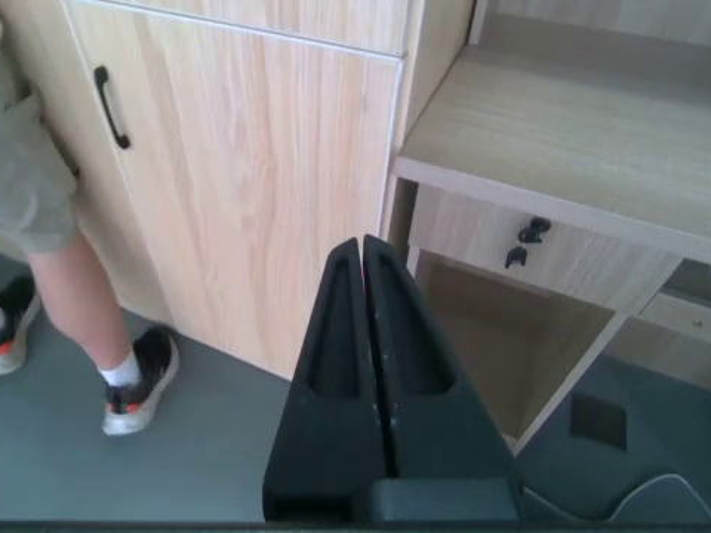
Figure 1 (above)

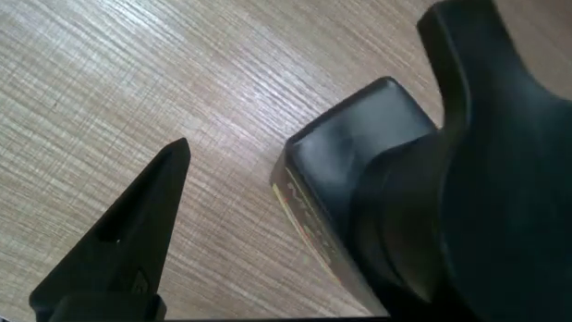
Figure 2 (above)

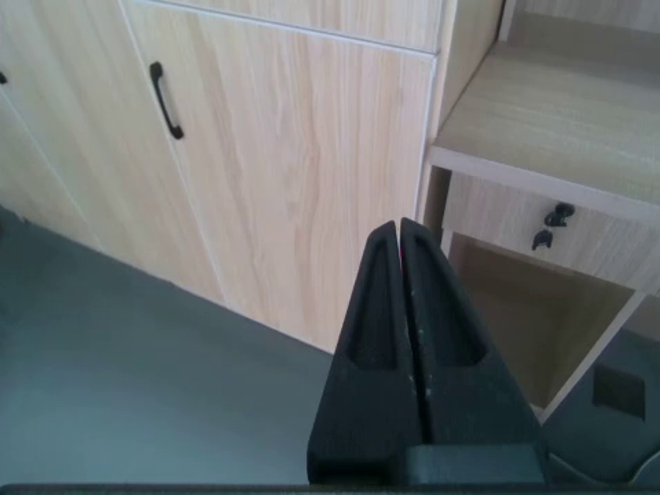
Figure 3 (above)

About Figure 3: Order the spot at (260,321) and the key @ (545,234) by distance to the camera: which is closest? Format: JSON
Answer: {"value": "key @ (545,234)"}
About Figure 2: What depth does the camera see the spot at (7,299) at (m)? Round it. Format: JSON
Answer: {"value_m": 0.15}
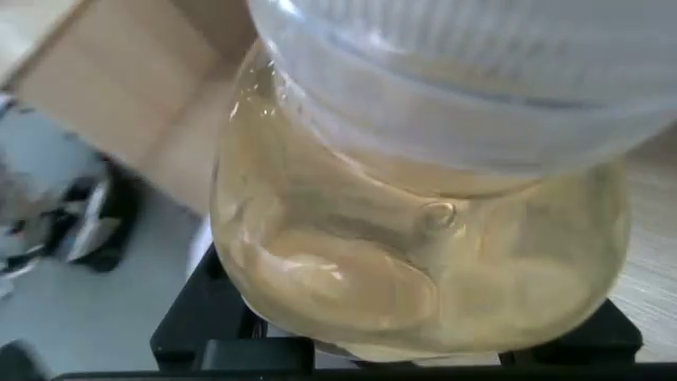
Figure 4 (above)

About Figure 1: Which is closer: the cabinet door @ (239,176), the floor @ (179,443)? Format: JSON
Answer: {"value": "cabinet door"}
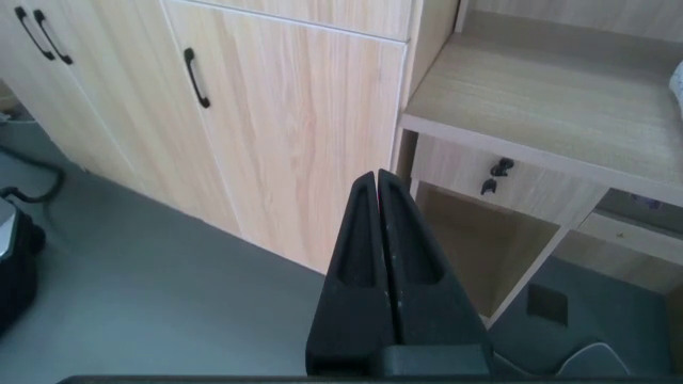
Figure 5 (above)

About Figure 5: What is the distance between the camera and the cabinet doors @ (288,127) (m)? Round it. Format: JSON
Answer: {"value_m": 0.66}
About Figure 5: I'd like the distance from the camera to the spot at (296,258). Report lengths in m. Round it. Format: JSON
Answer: {"value_m": 1.02}
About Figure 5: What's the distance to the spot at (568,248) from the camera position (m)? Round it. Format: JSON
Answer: {"value_m": 1.14}
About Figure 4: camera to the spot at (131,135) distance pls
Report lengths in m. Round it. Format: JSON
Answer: {"value_m": 0.76}
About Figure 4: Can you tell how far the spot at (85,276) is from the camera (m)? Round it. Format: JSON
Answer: {"value_m": 1.59}
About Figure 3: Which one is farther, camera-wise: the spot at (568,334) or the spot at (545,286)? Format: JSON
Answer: {"value": "spot at (545,286)"}
